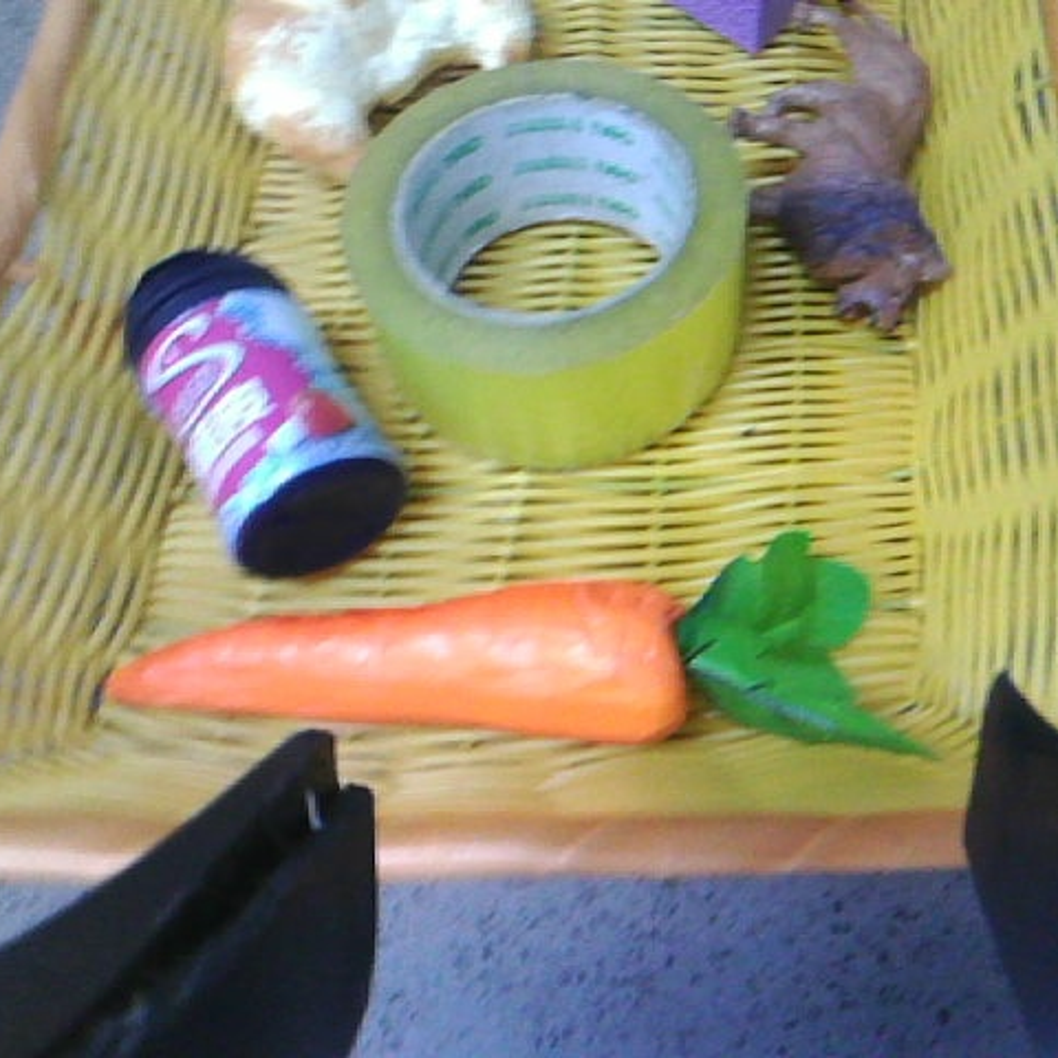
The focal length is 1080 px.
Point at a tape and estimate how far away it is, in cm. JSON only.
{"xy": [510, 148], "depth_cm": 33.1}
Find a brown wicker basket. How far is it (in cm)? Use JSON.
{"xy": [970, 452], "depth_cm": 29.6}
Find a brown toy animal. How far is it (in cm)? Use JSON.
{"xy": [843, 208], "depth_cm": 32.3}
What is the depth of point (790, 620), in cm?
27.8
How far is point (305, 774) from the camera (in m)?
0.100
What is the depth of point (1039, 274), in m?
0.291
